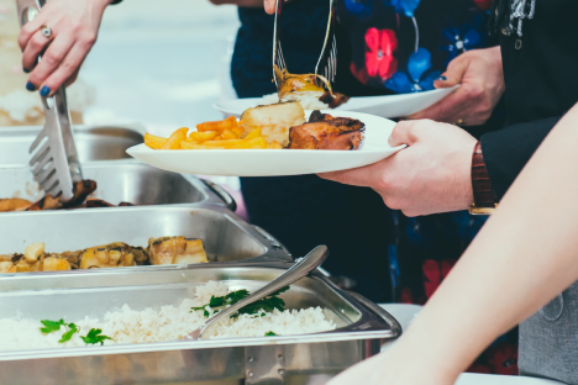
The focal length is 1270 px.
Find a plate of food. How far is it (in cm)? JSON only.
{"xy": [271, 144], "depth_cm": 102.5}
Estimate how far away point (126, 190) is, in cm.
172.0
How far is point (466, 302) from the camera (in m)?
0.689
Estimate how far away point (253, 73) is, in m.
1.865
